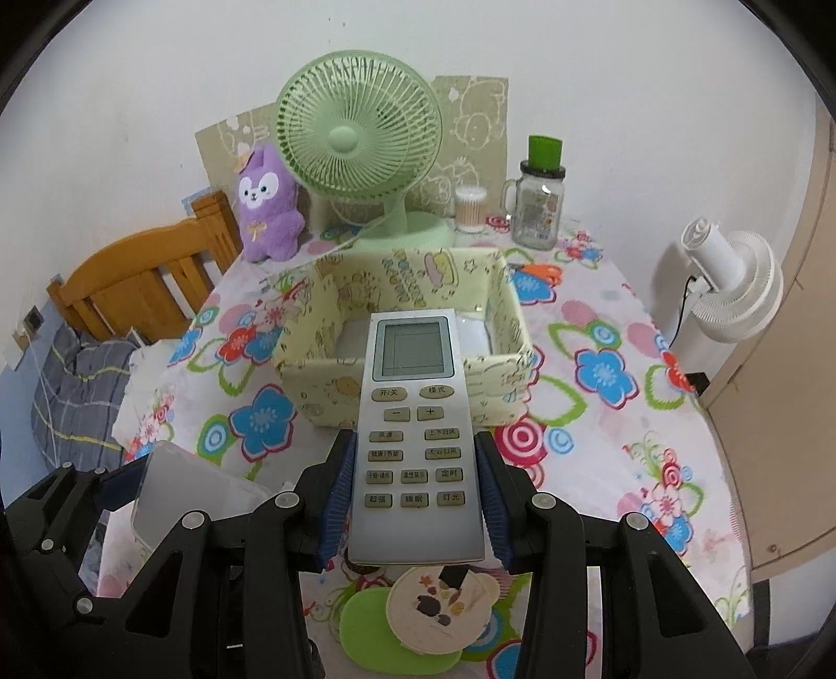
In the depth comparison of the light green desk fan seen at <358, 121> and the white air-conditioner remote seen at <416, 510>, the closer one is the white air-conditioner remote.
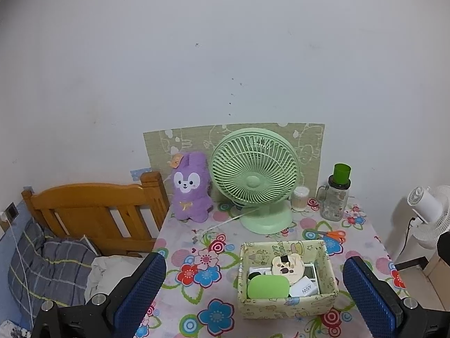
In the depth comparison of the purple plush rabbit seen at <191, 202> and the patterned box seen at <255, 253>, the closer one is the patterned box.
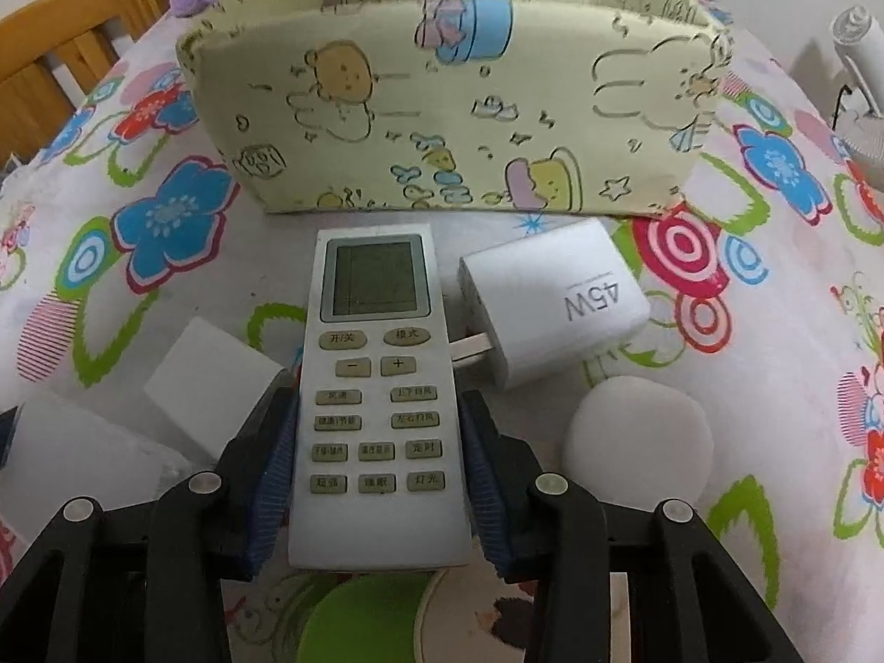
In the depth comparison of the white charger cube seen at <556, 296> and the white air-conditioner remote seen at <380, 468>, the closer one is the white air-conditioner remote.
